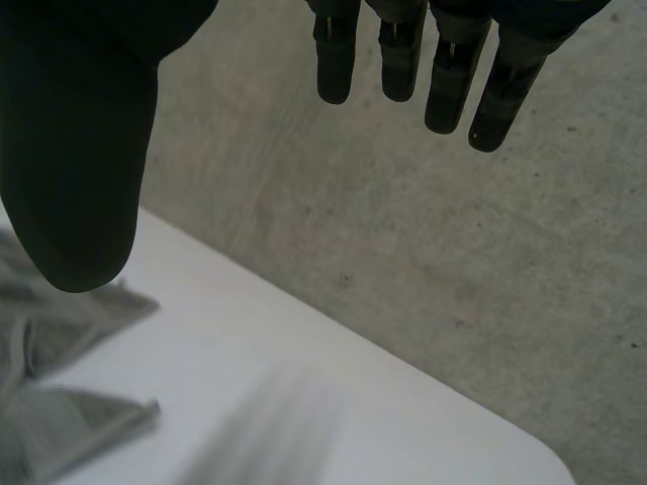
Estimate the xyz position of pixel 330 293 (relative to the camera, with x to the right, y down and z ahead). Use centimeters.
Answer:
(1.8, 9.6, 70.6)

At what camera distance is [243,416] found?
39.4cm

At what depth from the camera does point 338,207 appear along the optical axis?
67.9 centimetres

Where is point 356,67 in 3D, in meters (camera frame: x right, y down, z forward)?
(0.058, -0.276, 0.636)

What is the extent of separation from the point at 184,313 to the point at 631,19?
0.712 meters

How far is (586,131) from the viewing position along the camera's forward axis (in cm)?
56.9

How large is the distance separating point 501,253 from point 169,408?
517 millimetres

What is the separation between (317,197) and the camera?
685mm

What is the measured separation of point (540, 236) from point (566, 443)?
1.128ft

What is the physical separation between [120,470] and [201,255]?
43.8cm

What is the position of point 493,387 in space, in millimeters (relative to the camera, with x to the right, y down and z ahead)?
(290, 247, 660)

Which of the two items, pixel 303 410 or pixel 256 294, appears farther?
pixel 256 294

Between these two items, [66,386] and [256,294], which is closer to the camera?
[66,386]

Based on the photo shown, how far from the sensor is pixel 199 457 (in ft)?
1.088

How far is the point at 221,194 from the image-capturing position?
72.9 centimetres

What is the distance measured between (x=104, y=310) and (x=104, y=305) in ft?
0.035

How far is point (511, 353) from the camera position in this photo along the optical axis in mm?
645

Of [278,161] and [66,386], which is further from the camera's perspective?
[278,161]

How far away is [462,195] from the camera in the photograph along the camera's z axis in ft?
2.055

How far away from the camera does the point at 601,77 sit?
555 millimetres

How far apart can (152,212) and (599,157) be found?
759mm
